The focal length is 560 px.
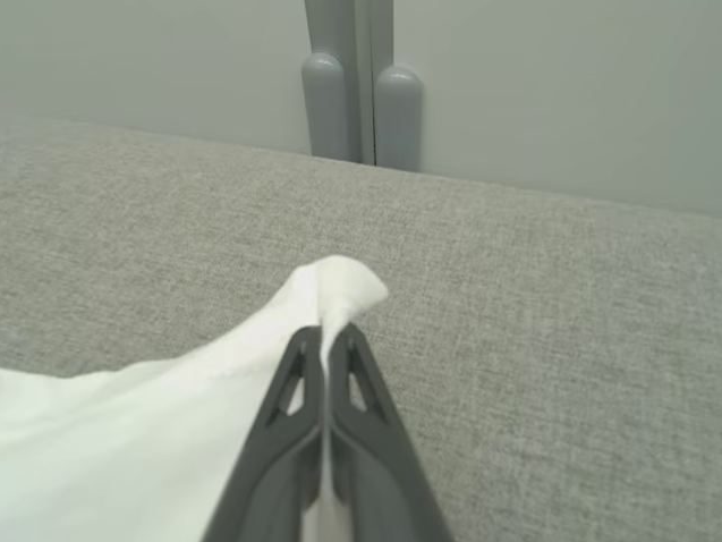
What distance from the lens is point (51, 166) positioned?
0.717ft

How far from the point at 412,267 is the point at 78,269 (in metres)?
0.108

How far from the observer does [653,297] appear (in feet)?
0.573

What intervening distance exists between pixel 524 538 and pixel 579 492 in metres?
0.018

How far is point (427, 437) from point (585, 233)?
0.096 meters

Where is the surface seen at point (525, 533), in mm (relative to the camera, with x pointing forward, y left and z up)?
(124, -36, -58)

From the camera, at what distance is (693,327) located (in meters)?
0.167

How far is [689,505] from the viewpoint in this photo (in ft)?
0.425

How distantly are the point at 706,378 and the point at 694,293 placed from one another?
0.106 feet

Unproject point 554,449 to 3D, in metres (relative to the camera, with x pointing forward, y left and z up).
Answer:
(0.138, -0.046, -0.043)

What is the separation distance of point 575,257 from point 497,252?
0.080 feet

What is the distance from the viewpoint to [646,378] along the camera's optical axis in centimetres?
15.3

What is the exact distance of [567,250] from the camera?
0.189 meters

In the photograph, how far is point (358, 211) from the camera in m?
0.200

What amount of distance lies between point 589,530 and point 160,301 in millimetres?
128

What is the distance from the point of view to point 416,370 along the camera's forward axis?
0.501 feet

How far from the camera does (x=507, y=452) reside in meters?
0.137

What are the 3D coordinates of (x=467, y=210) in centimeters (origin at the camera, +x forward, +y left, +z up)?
(20.2, -3.7, 2.1)
